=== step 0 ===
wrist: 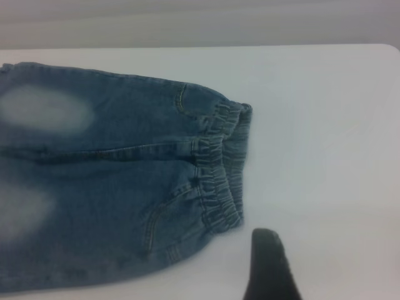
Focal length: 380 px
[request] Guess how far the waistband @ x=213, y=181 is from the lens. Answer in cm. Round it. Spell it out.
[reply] fifty centimetres
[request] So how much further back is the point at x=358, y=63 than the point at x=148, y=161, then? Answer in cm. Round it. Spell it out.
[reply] eleven centimetres
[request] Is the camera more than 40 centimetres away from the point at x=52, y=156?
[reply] yes
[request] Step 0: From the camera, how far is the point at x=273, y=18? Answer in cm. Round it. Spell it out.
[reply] seventy-six centimetres
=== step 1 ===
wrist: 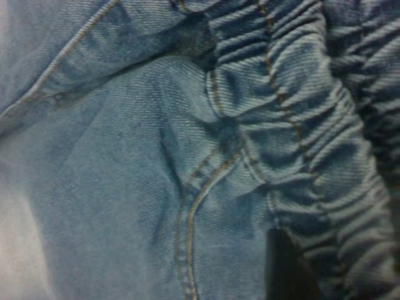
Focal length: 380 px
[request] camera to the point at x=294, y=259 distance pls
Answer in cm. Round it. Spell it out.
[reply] ten centimetres
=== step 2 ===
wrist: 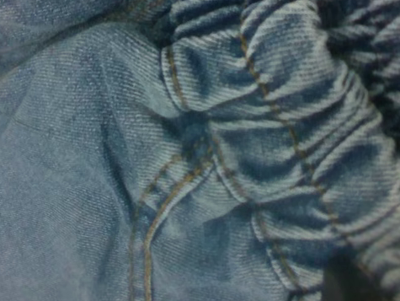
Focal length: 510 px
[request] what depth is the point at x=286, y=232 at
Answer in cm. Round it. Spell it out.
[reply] twelve centimetres
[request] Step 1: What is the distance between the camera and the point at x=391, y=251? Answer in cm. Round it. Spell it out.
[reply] ten centimetres
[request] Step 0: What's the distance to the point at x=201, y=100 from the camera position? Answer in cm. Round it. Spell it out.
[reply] sixty-two centimetres
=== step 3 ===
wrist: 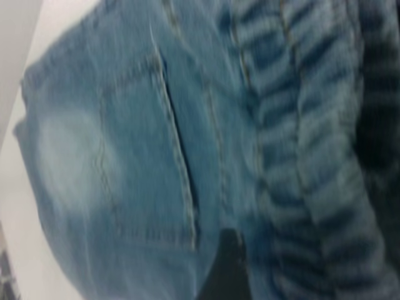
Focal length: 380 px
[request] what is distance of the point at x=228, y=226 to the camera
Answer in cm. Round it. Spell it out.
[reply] twenty-one centimetres
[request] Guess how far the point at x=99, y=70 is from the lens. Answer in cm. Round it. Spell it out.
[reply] thirty-two centimetres
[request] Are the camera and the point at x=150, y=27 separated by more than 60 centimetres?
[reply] no
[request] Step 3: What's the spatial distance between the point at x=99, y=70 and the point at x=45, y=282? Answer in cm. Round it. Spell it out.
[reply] forty-eight centimetres
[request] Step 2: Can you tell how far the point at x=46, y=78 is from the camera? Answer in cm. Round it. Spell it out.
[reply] seventeen centimetres
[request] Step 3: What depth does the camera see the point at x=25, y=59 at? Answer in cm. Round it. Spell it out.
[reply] fifty-one centimetres
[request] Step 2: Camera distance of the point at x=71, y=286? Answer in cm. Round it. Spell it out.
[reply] twenty centimetres
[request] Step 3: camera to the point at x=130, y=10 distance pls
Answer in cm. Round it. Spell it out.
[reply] twenty-six centimetres
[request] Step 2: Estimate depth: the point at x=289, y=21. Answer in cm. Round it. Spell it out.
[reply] eleven centimetres
